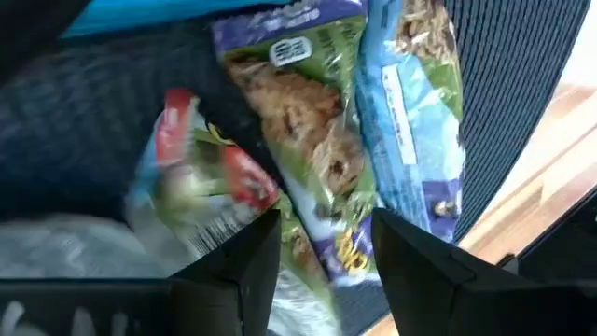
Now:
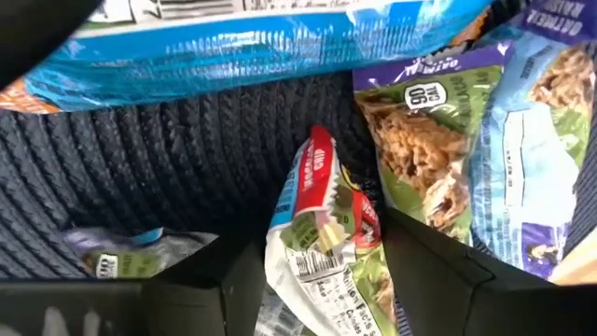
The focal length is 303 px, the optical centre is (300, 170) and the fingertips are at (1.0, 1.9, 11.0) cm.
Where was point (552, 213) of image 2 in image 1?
[445, 168]
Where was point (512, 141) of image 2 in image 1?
[394, 98]
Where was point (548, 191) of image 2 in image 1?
[436, 146]
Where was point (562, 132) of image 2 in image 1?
[437, 84]
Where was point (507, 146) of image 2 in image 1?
[391, 103]
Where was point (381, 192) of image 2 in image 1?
[272, 160]
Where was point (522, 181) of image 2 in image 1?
[411, 138]
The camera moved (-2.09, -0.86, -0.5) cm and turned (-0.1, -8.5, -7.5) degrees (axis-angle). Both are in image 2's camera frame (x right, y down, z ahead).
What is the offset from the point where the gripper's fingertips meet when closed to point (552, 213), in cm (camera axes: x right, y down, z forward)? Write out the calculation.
Same point in image 1: (445, 168)
Lens distortion: small
Corrected for the turn = (445, 168) rotated by (0.1, 8.5, 7.5) degrees = (504, 191)
Parallax in x = 504 − 552 = -48 px
Pixels from centre = 504 − 300 = 204 px
Depth = (focal length × move right − pixels from centre × move ahead) / parallax = (303 × (-2.09) − 204 × (-0.5)) / (-48) = (-633.27 − (-102)) / (-48) = -531.27 / (-48) = 11.1 cm
Right of the camera ≈ 9.4 cm
Down from the camera ≈ 1.6 cm
Offset = (right, down, depth) − fingertips = (9.4, 1.6, 11.1) − (1.0, 1.9, 11.0) = (8.4, -0.3, 0.1) cm
Would the fingertips close on that exact spot? no
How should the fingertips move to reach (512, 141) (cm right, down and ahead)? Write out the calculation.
Same point in image 1: (394, 98)
Lens distortion: small
Corrected for the turn = (394, 98) rotated by (0.1, 8.5, 7.5) degrees = (455, 110)
Parallax in x = 455 − 512 = -57 px
Pixels from centre = 455 − 300 = 155 px
Depth = (focal length × move right − pixels from centre × move ahead) / parallax = (303 × (-2.09) − 155 × (-0.5)) / (-57) = (-633.27 − (-77.5)) / (-57) = -555.77 / (-57) = 9.8 cm
Right of the camera = (x − centre x) × depth / focal length = (512 − 300) × 9.8 / 303 = 6.9 cm
Down from the camera = (y − centre y) × depth / focal length = (141 − 170) × 9.8 / 303 = -0.9 cm
Offset = (right, down, depth) − fingertips = (6.9, -0.9, 9.8) − (1.0, 1.9, 11.0) = (5.9, -2.8, -1.2) cm
Would the fingertips close on that exact spot? no
